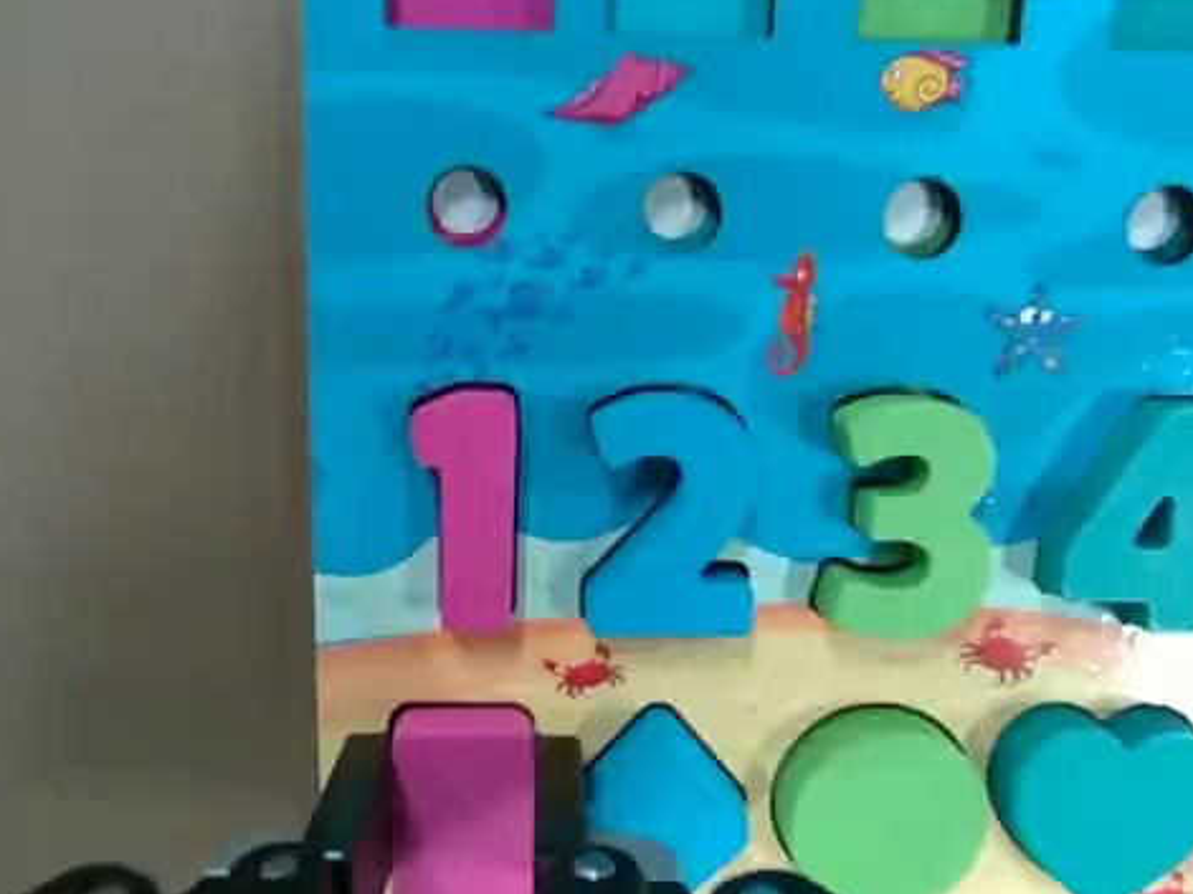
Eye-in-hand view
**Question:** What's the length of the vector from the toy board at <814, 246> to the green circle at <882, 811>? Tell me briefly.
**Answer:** Somewhere around 9.1 centimeters.

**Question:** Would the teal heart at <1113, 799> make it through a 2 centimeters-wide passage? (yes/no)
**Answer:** No.

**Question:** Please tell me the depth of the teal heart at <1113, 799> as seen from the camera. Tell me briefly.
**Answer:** 15.9 centimeters or so.

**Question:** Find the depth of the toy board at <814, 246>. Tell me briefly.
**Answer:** Roughly 14.8 centimeters from the viewpoint.

